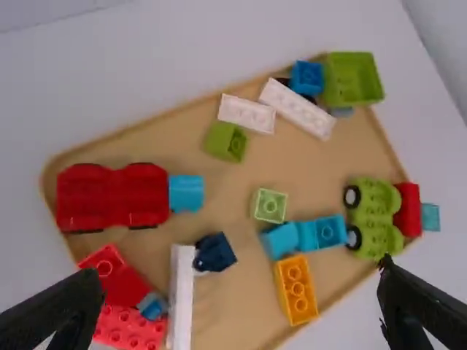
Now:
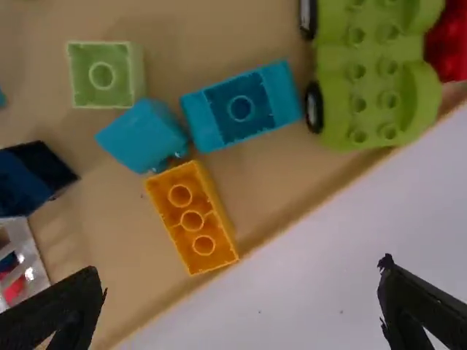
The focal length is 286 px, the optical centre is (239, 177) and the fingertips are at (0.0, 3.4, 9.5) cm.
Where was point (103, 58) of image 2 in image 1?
[273, 198]
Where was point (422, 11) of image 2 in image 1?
[393, 206]
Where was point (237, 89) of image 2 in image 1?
[326, 223]
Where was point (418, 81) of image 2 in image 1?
[394, 233]
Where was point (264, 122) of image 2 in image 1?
[335, 241]
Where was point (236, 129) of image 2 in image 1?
[323, 242]
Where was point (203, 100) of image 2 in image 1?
[313, 225]
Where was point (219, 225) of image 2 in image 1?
[311, 293]
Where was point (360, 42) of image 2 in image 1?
[372, 213]
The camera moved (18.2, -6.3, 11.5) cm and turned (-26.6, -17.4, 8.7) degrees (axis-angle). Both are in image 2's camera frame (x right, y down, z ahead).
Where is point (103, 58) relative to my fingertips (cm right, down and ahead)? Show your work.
Same point in image 1: (273, 198)
Lens distortion: small
Corrected for the turn = (273, 198) rotated by (26.6, 17.4, -8.7) degrees = (368, 39)
Shift in x = 368 - 103 = 265 px
Pixels from centre = 368 - 239 = 129 px
Depth = (focal length × move right - pixels from centre × move ahead) / shift = (286 × 18.2 - 129 × 11.5) / 265 = (5205.2 - 1483.5) / 265 = 3721.7 / 265 = 14.0 cm
Right of the camera ≈ -6.8 cm
Down from the camera ≈ -6.0 cm
From the fingertips = (right, down, depth) - fingertips = (-6.8, -6.0, 14.0) - (0.0, 3.4, 9.5) = (-6.8, -9.4, 4.5) cm
Between the fingers? no
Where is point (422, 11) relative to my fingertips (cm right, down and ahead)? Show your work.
Same point in image 1: (393, 206)
Lens distortion: small
Corrected for the turn = (393, 206) rotated by (26.6, 17.4, -8.7) degrees = (550, 13)
Shift in x = 550 - 422 = 128 px
Pixels from centre = 550 - 239 = 311 px
Depth = (focal length × move right - pixels from centre × move ahead) / shift = (286 × 18.2 - 311 × 11.5) / 128 = (5205.2 - 3576.5) / 128 = 1628.7 / 128 = 12.7 cm
Right of the camera = (x - centre x) × depth / focal length = (422 - 239) × 12.7 / 286 = 8.1 cm
Down from the camera = (y - centre y) × depth / focal length = (11 - 177) × 12.7 / 286 = -7.4 cm
From the fingertips = (right, down, depth) - fingertips = (8.1, -7.4, 12.7) - (0.0, 3.4, 9.5) = (8.1, -10.8, 3.2) cm
Between the fingers? no
